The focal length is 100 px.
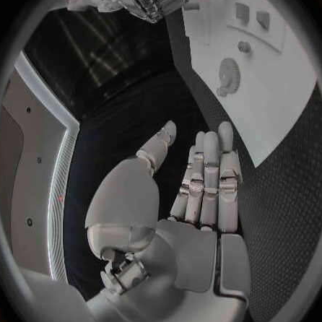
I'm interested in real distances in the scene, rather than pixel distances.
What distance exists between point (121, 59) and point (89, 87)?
610 millimetres

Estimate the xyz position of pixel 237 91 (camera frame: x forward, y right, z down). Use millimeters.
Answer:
(149, 161, -121)

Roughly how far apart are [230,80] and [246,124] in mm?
81

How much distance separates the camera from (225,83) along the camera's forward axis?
158 mm

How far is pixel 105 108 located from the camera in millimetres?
1413

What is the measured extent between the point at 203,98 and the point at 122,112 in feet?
3.670

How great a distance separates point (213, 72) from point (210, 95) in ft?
0.270

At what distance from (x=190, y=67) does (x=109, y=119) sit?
1.231m

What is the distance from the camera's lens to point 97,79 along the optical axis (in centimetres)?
105.3

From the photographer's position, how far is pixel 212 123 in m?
0.348

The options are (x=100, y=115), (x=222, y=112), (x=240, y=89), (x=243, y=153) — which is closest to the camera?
(x=240, y=89)

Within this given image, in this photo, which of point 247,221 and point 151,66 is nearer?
point 247,221

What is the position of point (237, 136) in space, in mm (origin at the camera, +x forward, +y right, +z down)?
(197, 193, -50)

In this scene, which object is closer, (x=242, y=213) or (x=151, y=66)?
(x=242, y=213)

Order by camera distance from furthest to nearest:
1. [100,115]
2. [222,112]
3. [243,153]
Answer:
[100,115] → [222,112] → [243,153]

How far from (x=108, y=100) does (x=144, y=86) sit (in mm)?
664

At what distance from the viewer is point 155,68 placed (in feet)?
3.982

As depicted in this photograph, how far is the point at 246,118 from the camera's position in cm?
14.6

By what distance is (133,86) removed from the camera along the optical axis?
137.6 cm

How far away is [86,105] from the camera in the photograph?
1312 mm

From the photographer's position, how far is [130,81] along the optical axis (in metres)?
1.307

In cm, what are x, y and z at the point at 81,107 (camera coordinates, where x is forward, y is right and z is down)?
(126.6, -137.4, -74.5)

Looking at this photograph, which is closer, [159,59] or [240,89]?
[240,89]
